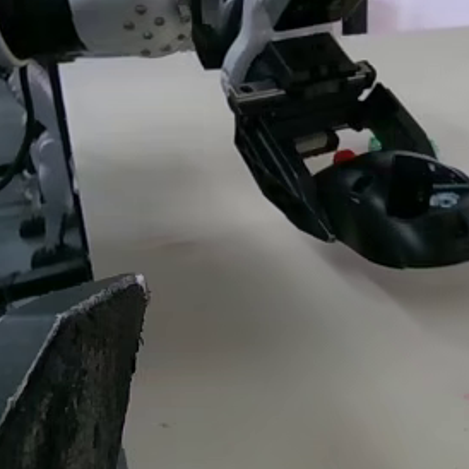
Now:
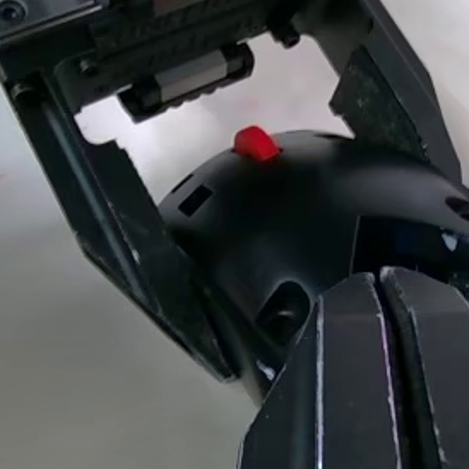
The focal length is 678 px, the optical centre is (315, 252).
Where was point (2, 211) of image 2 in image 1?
[180, 260]
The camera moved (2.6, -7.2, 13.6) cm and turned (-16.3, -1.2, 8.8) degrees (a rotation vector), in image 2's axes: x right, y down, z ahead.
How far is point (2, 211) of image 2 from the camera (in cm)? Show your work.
Match in image 1: (180, 260)
Lens distortion: small
With the camera's turn undone = (180, 260) rotated by (16.3, 1.2, -8.8) degrees = (178, 84)
Shift in x = 178 - 2 = 176 px
Pixels from centre = 178 - 315 = -137 px
Depth = (focal length * move right - pixels from centre * move ahead) / shift = (678 * 2.6 - (-137) * 13.6) / 176 = (1762.8 - (-1863.2)) / 176 = 3626 / 176 = 20.6 cm
